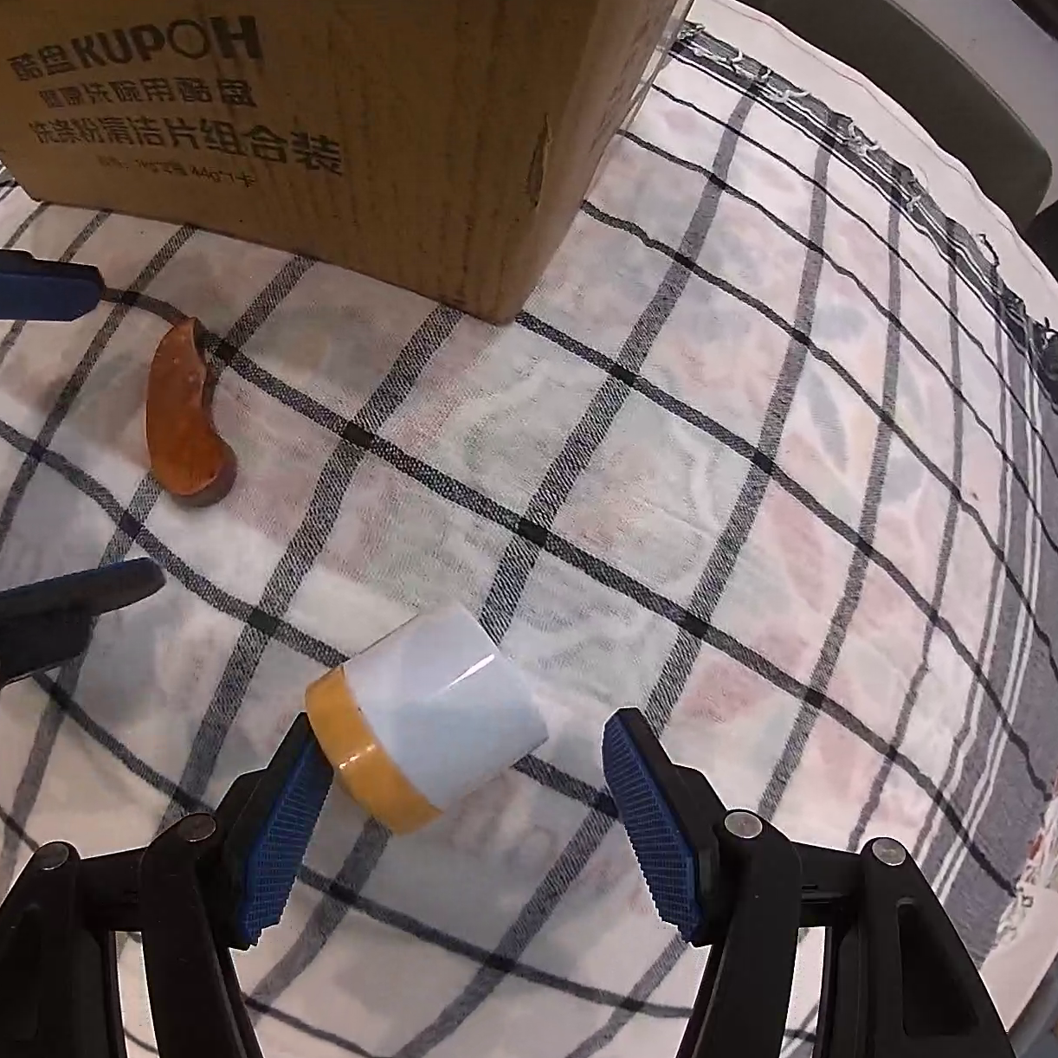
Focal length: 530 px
<question>How wide is the white jar, for grasping purposes? Give it in cm.</question>
<answer>It measures about 4.2 cm.</answer>
<question>I need to know which of the white jar and the checked cloth is farther from the camera.</question>
<answer>That's the checked cloth.</answer>
